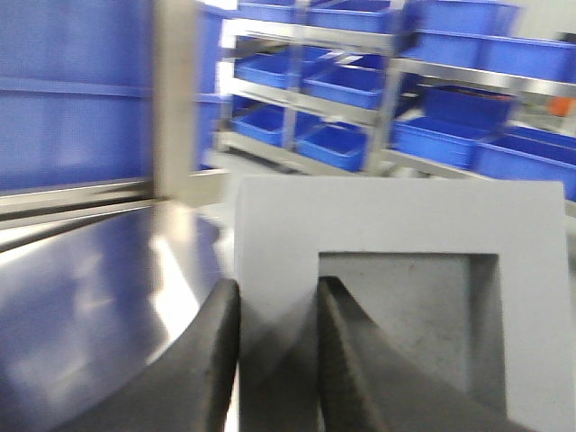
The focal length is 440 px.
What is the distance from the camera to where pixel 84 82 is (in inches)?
26.36

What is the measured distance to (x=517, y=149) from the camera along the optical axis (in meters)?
2.401

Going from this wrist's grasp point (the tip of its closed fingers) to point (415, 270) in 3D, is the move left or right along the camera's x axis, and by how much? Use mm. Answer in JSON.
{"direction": "right", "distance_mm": 39}

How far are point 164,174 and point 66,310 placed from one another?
30.5 centimetres

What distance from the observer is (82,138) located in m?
0.697

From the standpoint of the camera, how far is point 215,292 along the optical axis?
10.7cm

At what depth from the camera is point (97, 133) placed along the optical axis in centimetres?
71.2

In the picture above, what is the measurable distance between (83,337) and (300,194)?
1.292 ft

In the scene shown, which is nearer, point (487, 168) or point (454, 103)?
point (487, 168)

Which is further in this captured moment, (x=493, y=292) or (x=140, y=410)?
(x=493, y=292)

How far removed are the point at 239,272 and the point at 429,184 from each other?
55mm

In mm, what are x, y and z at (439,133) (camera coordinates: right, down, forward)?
(847, -337, 2348)

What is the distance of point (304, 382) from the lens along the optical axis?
111 mm

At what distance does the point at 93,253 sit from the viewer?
0.572 m

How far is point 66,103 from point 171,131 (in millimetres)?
155

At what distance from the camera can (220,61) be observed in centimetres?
85.5

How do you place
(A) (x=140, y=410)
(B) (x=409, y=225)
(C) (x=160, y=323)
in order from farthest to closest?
(C) (x=160, y=323) > (B) (x=409, y=225) > (A) (x=140, y=410)

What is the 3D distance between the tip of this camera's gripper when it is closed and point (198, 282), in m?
0.429

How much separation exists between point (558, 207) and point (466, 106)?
8.842ft

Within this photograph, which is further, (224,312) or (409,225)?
(409,225)

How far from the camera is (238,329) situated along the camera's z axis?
0.108 meters

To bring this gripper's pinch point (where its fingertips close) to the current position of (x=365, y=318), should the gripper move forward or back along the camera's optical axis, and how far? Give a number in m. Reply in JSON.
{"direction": "back", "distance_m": 0.025}

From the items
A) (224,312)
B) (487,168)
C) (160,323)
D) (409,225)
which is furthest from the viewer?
(487,168)

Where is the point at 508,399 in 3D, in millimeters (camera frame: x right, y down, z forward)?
(58, 51, 114)

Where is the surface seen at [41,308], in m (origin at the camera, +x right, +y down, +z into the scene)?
(-0.245, 0.115, 0.464)

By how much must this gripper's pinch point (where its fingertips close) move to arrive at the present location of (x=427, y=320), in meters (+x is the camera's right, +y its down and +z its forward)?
(0.041, 0.004, 0.005)

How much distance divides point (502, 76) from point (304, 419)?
2.246m
